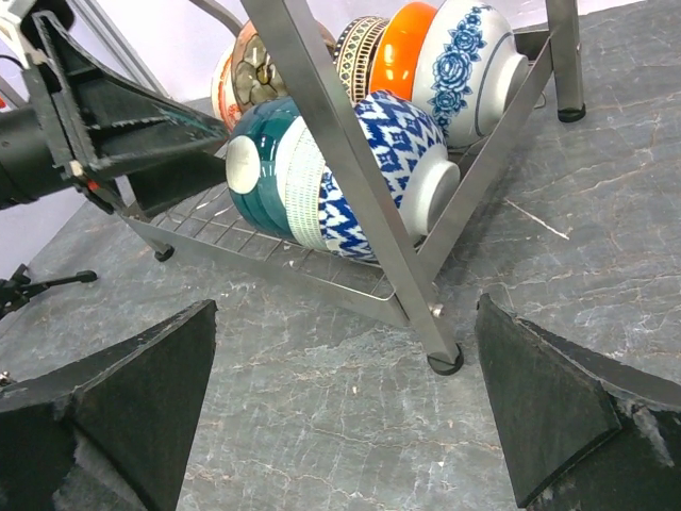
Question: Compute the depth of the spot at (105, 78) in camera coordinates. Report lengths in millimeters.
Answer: 284 mm

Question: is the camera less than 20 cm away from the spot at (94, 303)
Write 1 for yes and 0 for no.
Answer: 0

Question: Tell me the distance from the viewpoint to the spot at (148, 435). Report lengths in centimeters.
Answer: 9.9 cm

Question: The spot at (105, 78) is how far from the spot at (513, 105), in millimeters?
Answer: 268 mm

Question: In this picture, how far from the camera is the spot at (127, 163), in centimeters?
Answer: 27.6 cm

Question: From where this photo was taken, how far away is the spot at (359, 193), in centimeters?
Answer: 20.9 cm

